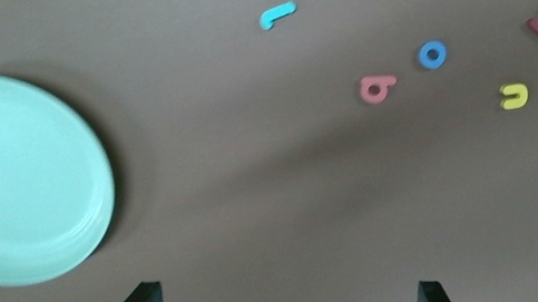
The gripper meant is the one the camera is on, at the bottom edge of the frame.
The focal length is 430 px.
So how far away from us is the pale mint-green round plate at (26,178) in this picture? 40.2 cm
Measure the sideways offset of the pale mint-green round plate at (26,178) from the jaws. 26.5 cm to the left
